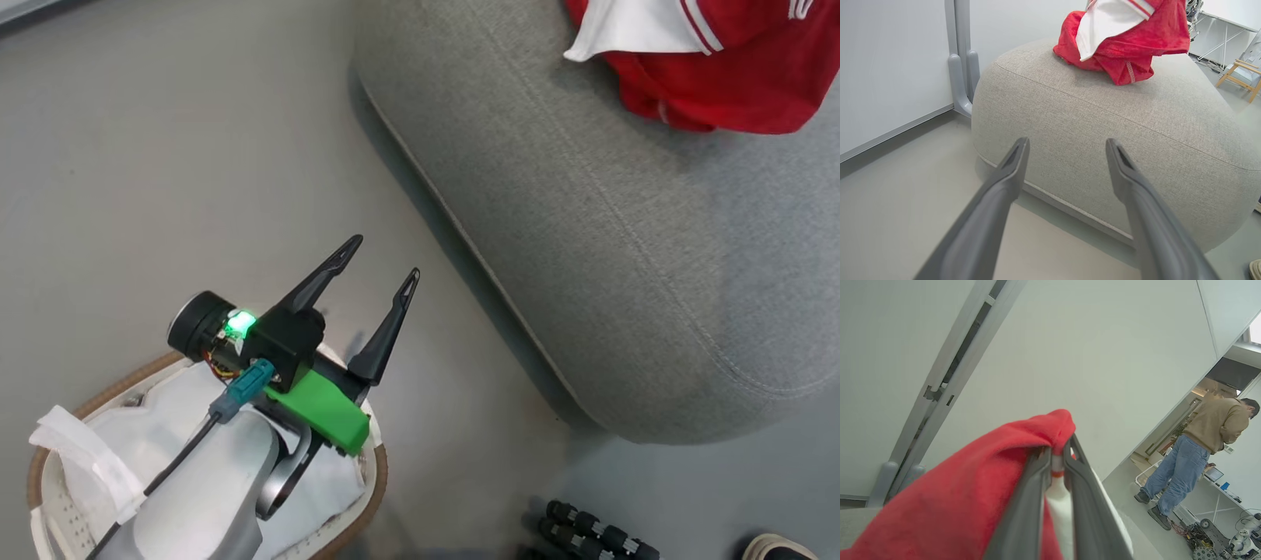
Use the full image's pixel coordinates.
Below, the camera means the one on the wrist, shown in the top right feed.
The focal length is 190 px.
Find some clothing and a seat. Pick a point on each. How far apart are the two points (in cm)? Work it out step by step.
Clothing: at (1124, 42), depth ≈ 27.7 cm
Seat: at (1124, 128), depth ≈ 29.0 cm
Difference in the image plane ≈ 12.6 cm
Depth difference = 29.0 − 27.7 = 1.3 cm
Distance = √(difference in the image plane² + depth difference²) = √(12.6² + 1.3²) = 12.7 cm
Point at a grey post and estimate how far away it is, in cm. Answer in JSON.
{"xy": [960, 58], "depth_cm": 57.1}
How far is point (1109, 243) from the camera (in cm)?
46.0
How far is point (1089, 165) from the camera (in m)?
0.316
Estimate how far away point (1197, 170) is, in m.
0.275
